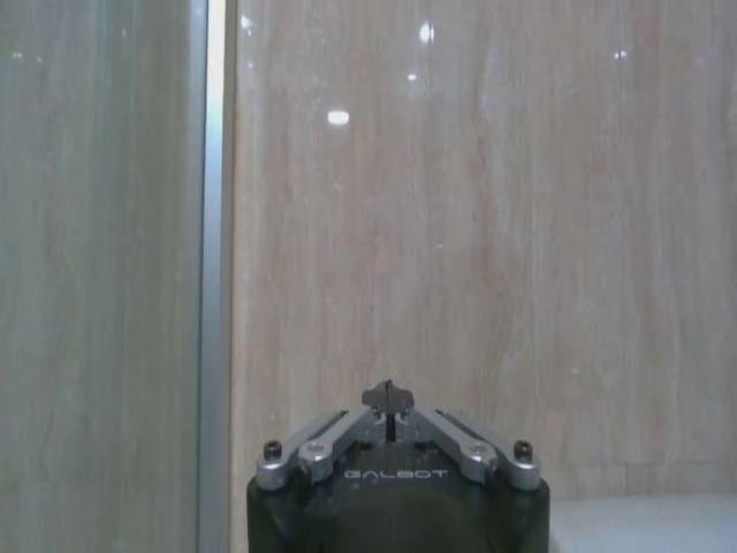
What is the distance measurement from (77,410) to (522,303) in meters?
0.585

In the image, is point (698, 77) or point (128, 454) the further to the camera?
point (698, 77)

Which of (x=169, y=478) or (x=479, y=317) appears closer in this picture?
(x=169, y=478)

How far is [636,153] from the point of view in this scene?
0.567 meters

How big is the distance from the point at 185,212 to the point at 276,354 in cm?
17.9

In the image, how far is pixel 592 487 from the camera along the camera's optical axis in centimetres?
53.5

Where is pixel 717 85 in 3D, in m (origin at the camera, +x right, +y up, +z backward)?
(0.547, 0.236, -0.584)

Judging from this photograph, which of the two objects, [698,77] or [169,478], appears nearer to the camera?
[169,478]

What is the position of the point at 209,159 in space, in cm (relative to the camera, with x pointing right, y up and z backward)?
(-21.1, 12.4, -49.1)

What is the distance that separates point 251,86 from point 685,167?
0.663 m

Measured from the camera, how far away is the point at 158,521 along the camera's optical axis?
1.442ft

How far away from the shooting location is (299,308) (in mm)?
516

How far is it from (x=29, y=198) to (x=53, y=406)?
0.195 m

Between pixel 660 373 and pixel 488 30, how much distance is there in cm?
46.1

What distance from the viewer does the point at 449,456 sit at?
139 millimetres

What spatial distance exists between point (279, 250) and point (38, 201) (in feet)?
0.962

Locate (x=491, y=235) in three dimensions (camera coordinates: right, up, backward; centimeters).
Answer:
(17.5, 5.4, -54.2)

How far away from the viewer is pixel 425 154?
0.540 meters

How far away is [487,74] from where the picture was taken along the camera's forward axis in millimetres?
553

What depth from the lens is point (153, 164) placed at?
0.458 meters

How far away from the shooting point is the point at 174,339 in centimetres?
45.7
